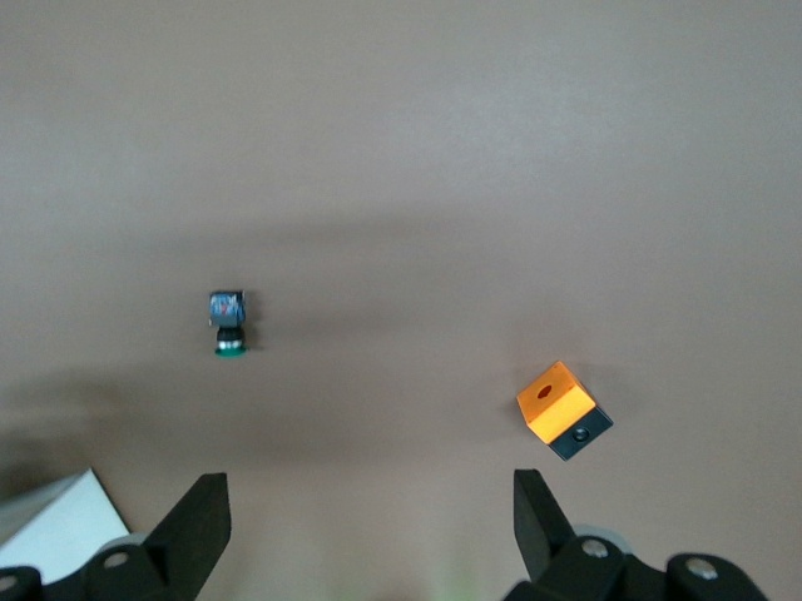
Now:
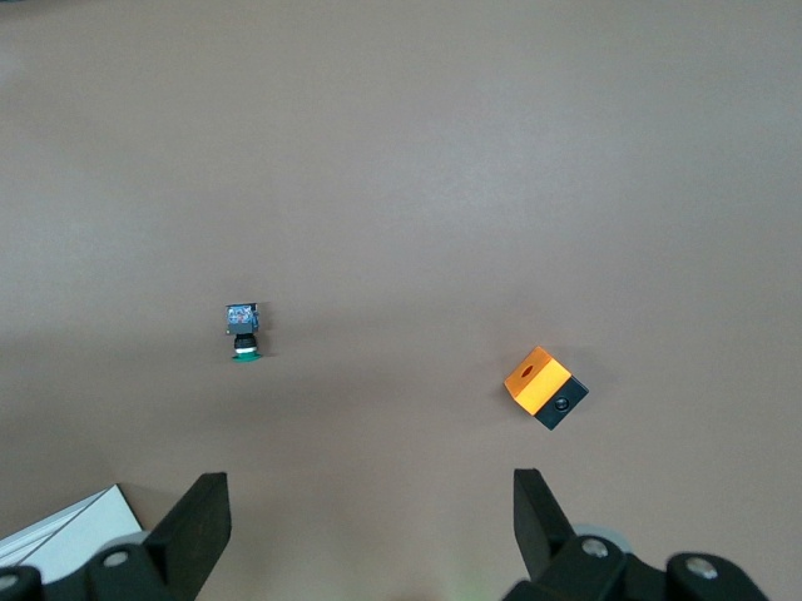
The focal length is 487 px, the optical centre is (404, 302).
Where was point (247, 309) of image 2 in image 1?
[232, 299]
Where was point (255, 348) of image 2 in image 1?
[240, 342]
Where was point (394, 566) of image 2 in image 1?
[382, 570]
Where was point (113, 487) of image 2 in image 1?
[88, 473]
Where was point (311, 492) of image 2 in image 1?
[298, 493]
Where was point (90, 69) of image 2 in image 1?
out of view
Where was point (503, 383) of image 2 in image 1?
[515, 398]
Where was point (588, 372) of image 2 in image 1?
[613, 396]
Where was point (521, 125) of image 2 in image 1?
[569, 102]
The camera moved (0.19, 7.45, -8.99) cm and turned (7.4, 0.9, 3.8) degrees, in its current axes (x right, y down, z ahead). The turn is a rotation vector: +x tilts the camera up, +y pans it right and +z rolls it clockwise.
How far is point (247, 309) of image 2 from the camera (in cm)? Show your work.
In image 1: (232, 299)
Lens distortion: small
Without the rotation = (232, 299) rotated by (-7.4, -0.9, -3.8) degrees = (224, 374)
Shift in y = 374 − 309 = 65 px
Pixels from centre = 374 − 302 = 72 px
Depth = (focal length × move down − pixels from centre × move ahead) / shift = (487 × 7.45 − 72 × (-8.99)) / 65 = (3628.15 − (-647.28)) / 65 = 4275.43 / 65 = 65.8 cm
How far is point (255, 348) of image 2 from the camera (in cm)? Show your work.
In image 1: (240, 342)
Lens distortion: small
Without the rotation = (240, 342) rotated by (-7.4, -0.9, -3.8) degrees = (233, 418)
Shift in y = 418 − 348 = 70 px
Pixels from centre = 418 − 302 = 116 px
Depth = (focal length × move down − pixels from centre × move ahead) / shift = (487 × 7.45 − 116 × (-8.99)) / 70 = (3628.15 − (-1042.84)) / 70 = 4670.99 / 70 = 66.7 cm
